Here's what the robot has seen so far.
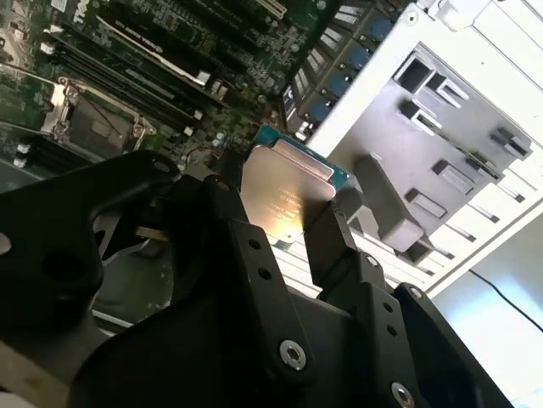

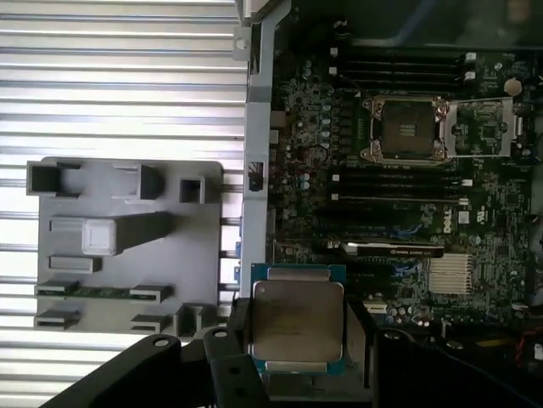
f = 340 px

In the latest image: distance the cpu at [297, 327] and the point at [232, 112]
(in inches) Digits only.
11.7

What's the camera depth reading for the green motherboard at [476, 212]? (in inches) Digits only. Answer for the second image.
14.8

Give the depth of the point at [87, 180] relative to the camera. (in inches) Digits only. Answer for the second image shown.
15.6

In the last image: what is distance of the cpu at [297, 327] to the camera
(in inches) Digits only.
6.2

